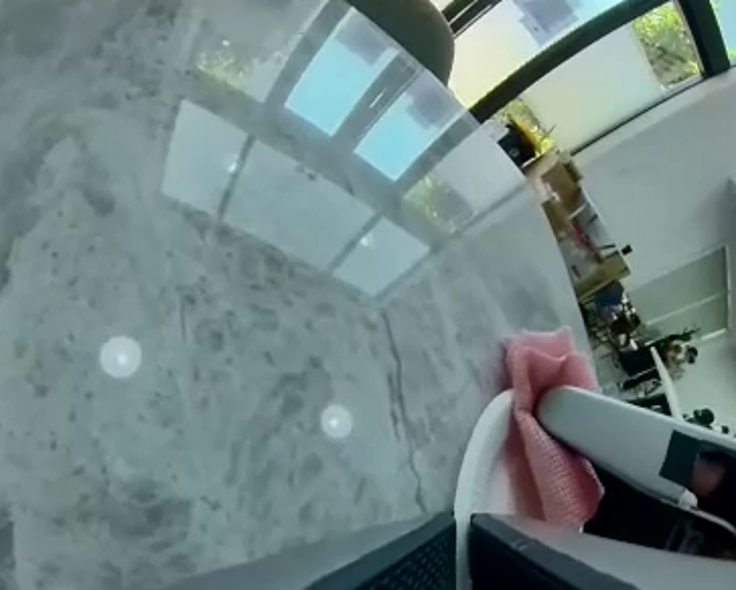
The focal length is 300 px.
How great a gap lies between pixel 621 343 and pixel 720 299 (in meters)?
2.26

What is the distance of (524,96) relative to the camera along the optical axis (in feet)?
8.46

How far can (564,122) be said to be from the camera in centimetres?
263.8

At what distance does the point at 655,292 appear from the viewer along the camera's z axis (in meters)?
3.65

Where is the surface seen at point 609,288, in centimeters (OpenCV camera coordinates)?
(333.1, -25.2, 347.0)

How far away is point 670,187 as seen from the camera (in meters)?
2.43

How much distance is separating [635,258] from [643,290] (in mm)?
992

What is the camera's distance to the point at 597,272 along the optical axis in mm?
2937

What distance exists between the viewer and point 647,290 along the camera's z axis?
365.0 cm

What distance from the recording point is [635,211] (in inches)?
109.50

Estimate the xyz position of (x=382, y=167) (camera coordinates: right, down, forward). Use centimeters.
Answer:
(0.7, -8.2, 20.0)

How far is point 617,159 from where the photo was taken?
8.070 ft

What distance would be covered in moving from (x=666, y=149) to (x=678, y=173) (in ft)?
1.29

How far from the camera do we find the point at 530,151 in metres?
2.66

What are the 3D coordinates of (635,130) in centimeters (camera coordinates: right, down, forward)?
(244.9, -184.4, 222.4)

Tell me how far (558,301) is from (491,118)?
10.730 ft

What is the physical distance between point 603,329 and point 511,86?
3825 mm
